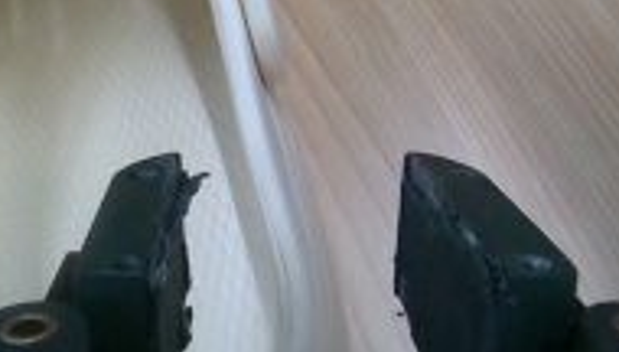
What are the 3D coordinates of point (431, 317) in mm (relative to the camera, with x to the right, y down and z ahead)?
(15, 18, 91)

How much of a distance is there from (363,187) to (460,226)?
108 millimetres

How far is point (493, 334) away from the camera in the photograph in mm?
74

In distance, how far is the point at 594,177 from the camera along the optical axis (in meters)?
0.186

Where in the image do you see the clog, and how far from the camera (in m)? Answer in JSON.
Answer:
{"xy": [70, 112], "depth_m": 0.212}

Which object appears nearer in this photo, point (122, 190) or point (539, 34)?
point (122, 190)

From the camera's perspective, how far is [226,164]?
0.645ft

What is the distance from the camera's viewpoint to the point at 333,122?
0.663ft

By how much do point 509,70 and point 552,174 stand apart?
0.115ft

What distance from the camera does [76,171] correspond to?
0.201m

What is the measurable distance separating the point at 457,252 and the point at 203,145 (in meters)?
0.130

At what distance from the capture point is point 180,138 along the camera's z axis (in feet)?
0.666

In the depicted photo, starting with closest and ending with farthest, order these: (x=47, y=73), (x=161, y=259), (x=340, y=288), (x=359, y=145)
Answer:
1. (x=161, y=259)
2. (x=340, y=288)
3. (x=359, y=145)
4. (x=47, y=73)

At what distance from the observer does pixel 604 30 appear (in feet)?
0.688

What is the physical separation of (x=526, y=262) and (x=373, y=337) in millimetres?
98

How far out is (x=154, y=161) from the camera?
0.102 meters

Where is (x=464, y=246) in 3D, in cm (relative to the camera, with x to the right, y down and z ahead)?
(1.7, 0.8, 8.0)

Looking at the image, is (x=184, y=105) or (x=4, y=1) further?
(x=4, y=1)
